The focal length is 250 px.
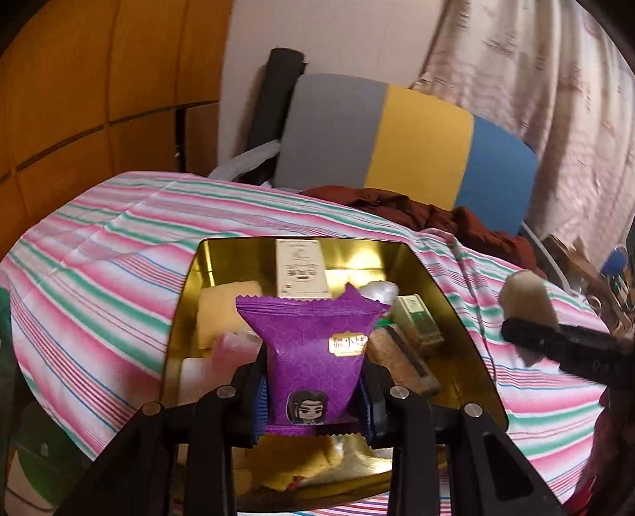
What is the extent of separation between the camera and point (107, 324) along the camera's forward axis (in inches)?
8.25

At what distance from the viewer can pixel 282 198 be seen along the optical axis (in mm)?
509

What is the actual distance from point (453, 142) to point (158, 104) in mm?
1188

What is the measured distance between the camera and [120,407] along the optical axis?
0.145 metres

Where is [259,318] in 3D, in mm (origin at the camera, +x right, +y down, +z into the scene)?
(-21, 22, 88)

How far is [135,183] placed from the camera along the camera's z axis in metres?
0.514

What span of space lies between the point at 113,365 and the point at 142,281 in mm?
125

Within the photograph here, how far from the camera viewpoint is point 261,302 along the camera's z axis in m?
0.094

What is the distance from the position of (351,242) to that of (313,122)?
31.58 inches

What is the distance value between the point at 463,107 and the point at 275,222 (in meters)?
1.108

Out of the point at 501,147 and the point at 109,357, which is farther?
the point at 501,147

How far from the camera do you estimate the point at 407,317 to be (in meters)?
0.260

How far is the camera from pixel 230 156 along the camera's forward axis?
1368mm

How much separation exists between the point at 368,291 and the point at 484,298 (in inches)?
9.14

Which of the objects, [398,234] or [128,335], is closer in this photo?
[128,335]

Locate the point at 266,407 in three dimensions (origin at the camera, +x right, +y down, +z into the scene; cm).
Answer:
(-1.9, 5.4, 8.0)

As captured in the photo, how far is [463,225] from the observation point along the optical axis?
744 millimetres

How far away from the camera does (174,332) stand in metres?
0.177

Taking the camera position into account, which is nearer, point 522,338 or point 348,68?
point 522,338

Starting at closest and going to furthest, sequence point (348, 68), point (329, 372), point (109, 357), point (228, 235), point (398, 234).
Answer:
point (329, 372)
point (109, 357)
point (228, 235)
point (398, 234)
point (348, 68)

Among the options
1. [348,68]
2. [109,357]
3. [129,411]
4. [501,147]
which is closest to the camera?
[129,411]

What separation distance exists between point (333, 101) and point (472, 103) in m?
0.671

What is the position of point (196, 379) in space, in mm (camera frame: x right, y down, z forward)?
(-100, 99, 174)
